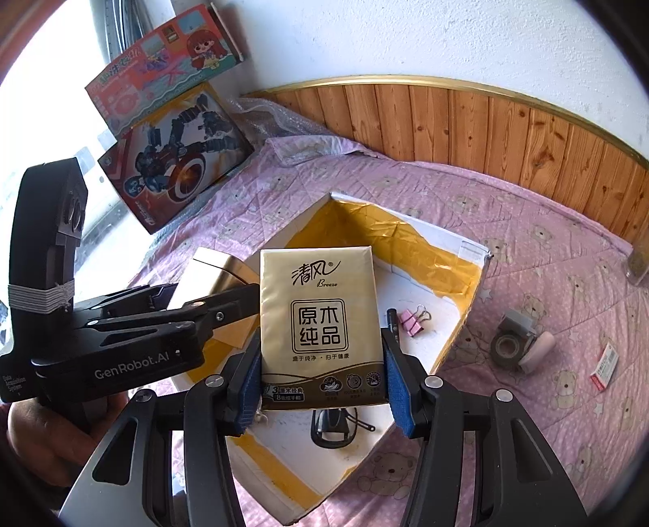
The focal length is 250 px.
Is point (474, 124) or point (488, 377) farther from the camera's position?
point (474, 124)

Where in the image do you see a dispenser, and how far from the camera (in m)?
(513, 344), 0.239 m

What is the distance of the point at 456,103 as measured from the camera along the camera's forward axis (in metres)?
0.39

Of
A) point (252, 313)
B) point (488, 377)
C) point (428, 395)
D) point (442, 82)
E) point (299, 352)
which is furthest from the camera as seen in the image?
point (442, 82)

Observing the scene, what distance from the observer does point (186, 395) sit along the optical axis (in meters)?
0.07

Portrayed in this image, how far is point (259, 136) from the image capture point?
2.412 feet

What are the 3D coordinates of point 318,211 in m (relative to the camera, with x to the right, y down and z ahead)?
(-0.005, -0.079, 0.338)

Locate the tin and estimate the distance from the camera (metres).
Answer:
[211, 269], 0.142 metres

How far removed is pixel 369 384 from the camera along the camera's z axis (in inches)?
3.61

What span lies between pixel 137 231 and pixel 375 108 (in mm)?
840

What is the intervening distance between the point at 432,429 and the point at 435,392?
1.6 cm

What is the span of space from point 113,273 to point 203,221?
38.7cm

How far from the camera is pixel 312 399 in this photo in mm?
88

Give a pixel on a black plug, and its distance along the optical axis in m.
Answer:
[334,423], 0.231 m

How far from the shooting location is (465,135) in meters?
0.43

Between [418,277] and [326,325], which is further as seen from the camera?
[418,277]

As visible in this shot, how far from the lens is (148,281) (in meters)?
0.51

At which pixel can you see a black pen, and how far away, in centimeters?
(391, 320), 31.2 centimeters

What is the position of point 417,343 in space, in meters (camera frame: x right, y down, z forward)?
(0.122, 0.096, 0.293)

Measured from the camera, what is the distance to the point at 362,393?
0.09 metres

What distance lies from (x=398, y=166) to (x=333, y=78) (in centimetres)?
30.0

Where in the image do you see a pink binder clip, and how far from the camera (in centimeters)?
(411,322), 30.3 centimeters

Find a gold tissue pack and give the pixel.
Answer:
(320, 328)
